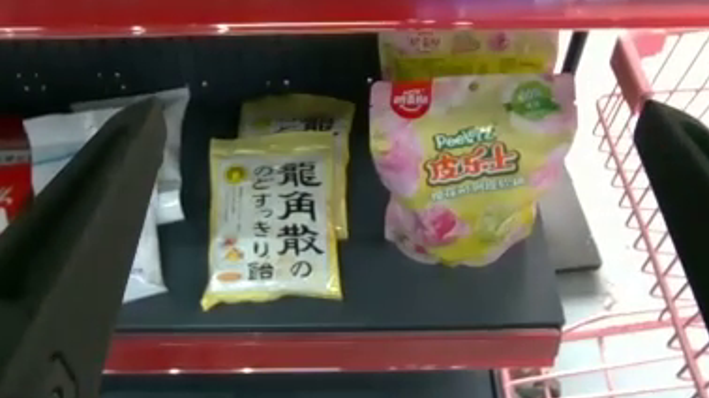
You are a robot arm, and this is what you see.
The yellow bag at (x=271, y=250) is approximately 12.5 centimeters in width.
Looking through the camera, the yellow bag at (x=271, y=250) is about 62.1 centimeters away.
